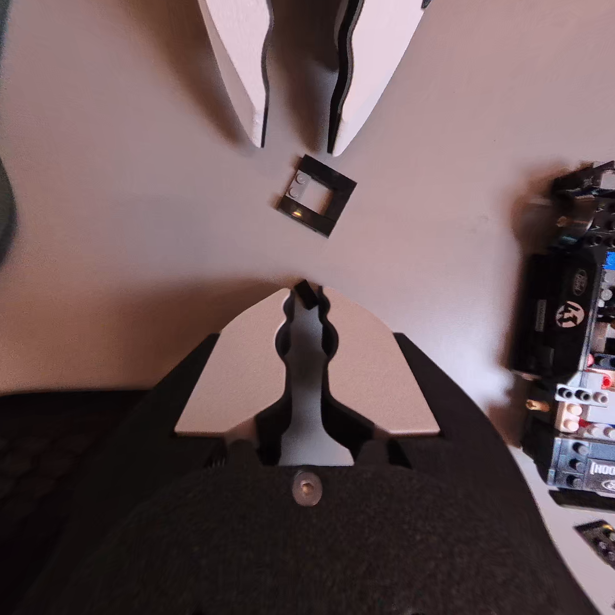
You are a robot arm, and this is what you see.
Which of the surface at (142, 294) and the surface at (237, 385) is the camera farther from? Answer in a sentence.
Between the surface at (142, 294) and the surface at (237, 385), the object deeper in the scene is the surface at (142, 294).

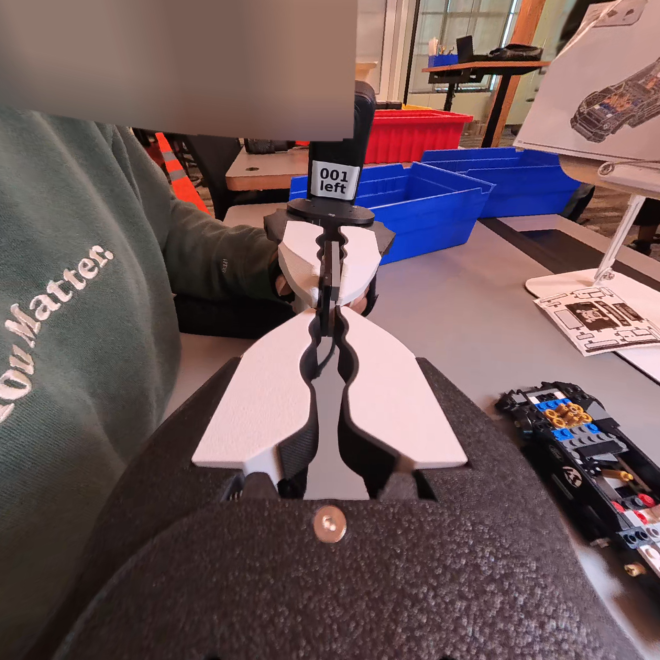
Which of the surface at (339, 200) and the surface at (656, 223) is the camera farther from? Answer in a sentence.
Between the surface at (339, 200) and the surface at (656, 223), the object deeper in the scene is the surface at (656, 223).

